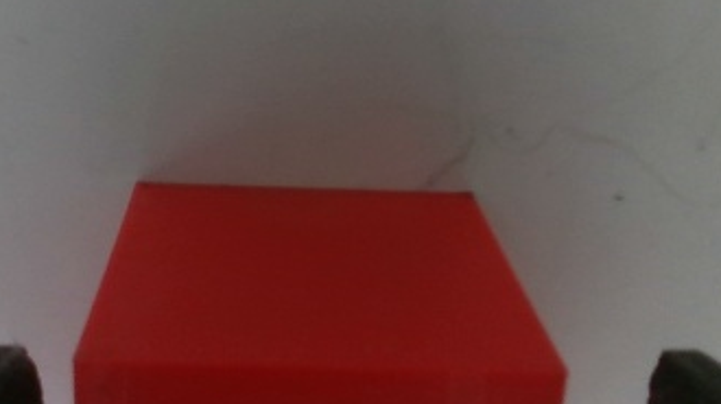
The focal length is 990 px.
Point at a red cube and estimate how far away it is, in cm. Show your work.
Pixel: (320, 367)
Edge pixels: (75, 366), (562, 366)
Size in the image = 562 − 75 = 487 px
Actual size ≈ 5.1 cm
Depth = focal length × actual size ÷ size in the image = 990 × 5.1 ÷ 487 = 10.4 cm
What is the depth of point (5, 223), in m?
0.14
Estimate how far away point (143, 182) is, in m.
0.14
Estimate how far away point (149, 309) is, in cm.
10.8
